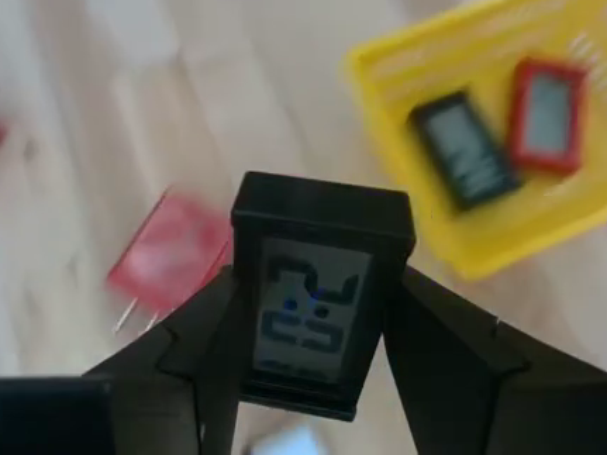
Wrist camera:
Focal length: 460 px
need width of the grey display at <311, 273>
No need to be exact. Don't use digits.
twenty millimetres
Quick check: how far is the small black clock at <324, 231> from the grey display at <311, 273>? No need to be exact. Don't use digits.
eleven millimetres
